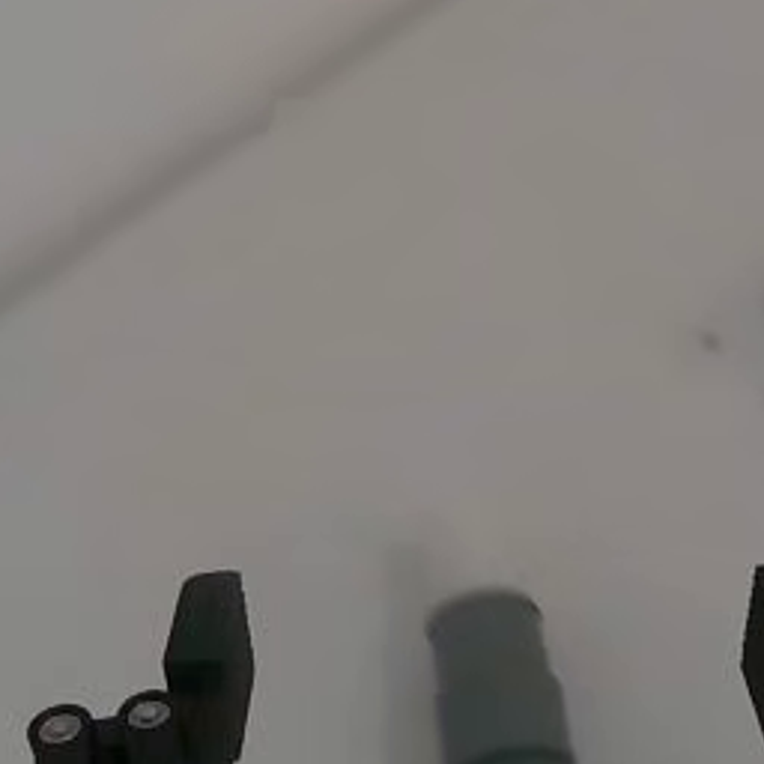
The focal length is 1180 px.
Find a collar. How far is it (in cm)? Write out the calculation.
Pixel: (499, 699)
Edge pixels: (440, 731), (564, 715)
Span in the image = √((564 − 440)² + (731 − 715)²) = 125 px
Real span ≈ 2.8 cm
Distance from the camera = focal length × real span ÷ span in the image = 1180 × 2.8 ÷ 125 = 26.4 cm
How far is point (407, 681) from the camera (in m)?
0.27
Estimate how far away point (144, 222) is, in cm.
37.5
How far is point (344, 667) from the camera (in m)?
0.28
